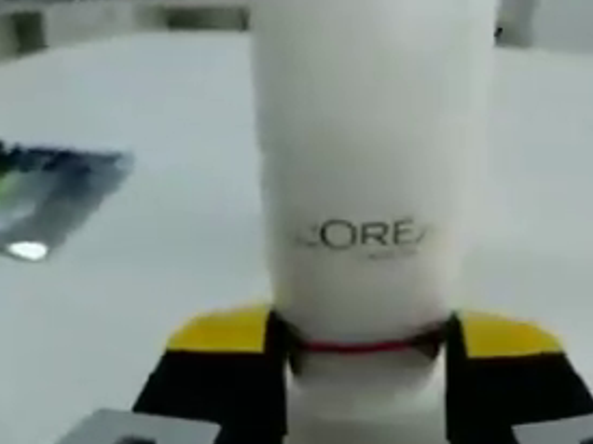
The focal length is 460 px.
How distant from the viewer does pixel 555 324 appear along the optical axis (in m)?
0.153

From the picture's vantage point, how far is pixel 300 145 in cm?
8.1

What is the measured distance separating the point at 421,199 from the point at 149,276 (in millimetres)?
138

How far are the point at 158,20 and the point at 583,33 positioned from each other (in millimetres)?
2429

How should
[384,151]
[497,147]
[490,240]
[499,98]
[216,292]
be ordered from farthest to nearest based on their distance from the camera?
[499,98], [497,147], [490,240], [216,292], [384,151]

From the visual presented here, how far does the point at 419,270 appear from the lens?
3.61 inches

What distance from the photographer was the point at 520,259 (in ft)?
0.631

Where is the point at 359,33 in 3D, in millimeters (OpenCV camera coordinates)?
(10, -31, 69)

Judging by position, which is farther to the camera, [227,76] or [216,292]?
[227,76]

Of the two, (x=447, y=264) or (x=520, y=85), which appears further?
(x=520, y=85)

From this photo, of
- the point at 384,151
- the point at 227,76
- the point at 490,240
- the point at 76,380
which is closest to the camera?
the point at 384,151

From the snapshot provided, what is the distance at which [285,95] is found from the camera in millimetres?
78

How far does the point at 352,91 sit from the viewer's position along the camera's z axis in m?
0.074

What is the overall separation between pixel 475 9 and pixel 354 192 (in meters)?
0.040

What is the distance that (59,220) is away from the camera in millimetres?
219

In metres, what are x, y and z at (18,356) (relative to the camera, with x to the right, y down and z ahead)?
(-0.101, 0.054, 0.139)

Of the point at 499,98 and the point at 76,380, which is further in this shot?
the point at 499,98

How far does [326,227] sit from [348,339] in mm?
29

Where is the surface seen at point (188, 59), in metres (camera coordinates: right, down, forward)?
(-0.163, -0.229, 0.626)

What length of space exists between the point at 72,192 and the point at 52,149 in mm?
81

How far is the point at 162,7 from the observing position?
2.348 metres

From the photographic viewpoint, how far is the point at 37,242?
201mm

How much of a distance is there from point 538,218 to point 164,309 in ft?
0.618
